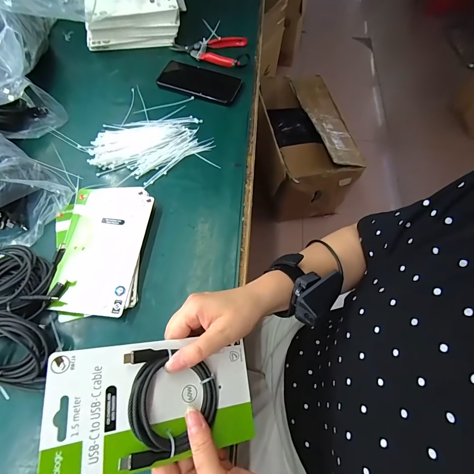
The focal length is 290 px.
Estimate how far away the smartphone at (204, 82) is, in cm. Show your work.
Edge pixels: (162, 70), (238, 93)
Actual size parallel to the image plane ≈ 15.5 cm
Apparent size = √((238 − 162)² + (93 − 70)²) = 79 px
Distance from the camera = focal length × actual size ÷ apparent size = 290 × 15.5 ÷ 79 = 56.9 cm
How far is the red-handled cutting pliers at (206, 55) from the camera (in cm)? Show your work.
Edge pixels: (170, 47), (244, 47)
Actual size parallel to the image plane ≈ 15.5 cm
Apparent size = 244 − 170 = 74 px
Distance from the camera = focal length × actual size ÷ apparent size = 290 × 15.5 ÷ 74 = 60.7 cm
